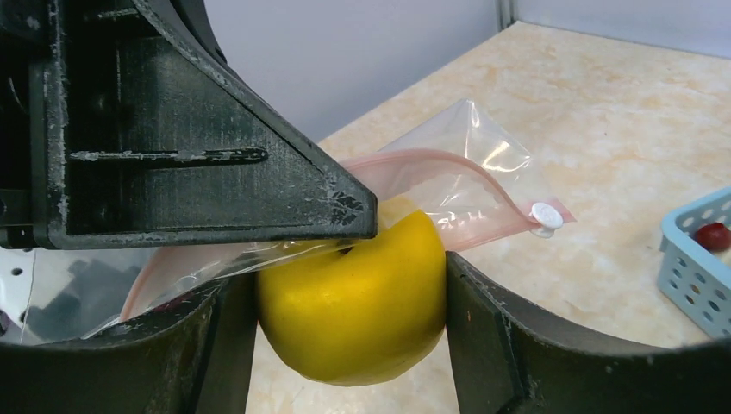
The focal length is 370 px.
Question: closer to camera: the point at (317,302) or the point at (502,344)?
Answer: point at (502,344)

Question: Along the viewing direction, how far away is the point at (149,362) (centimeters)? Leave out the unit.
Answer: 6.5

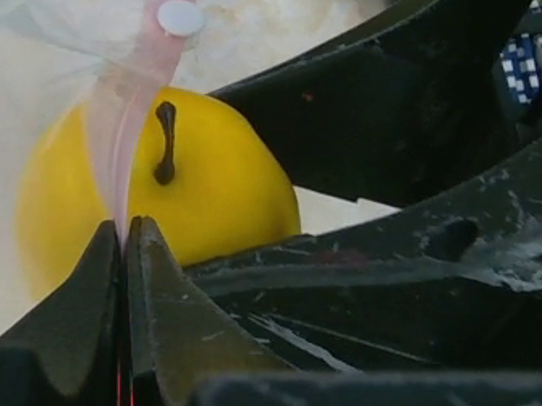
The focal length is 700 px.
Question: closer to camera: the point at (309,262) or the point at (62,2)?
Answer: point at (309,262)

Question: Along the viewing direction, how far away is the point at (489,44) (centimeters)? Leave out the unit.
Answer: 19.2

